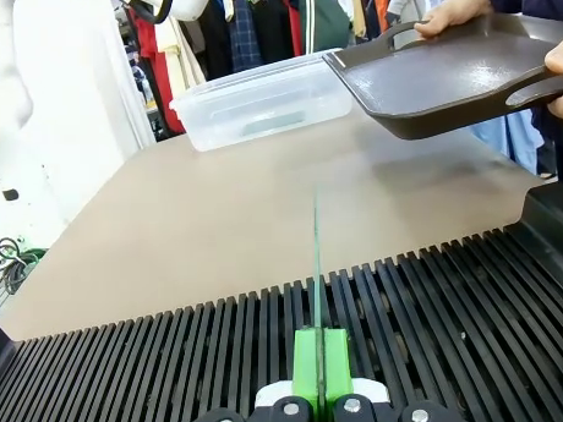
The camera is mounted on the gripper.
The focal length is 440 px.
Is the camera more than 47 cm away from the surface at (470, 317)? No.
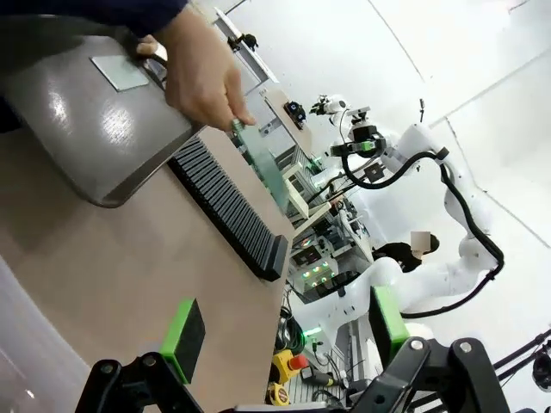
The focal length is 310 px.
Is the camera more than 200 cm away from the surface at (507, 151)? Yes.
